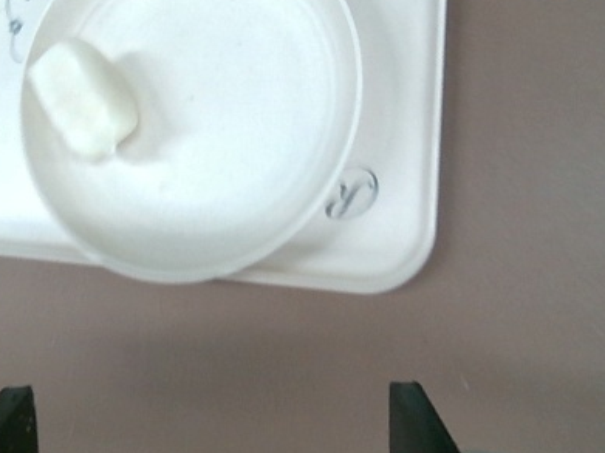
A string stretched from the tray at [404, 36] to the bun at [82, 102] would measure 6.5 in.
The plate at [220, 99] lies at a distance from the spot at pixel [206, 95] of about 0.3 in.
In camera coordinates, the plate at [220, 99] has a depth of 12.6 in.
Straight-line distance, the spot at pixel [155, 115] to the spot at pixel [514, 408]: 9.2 in.
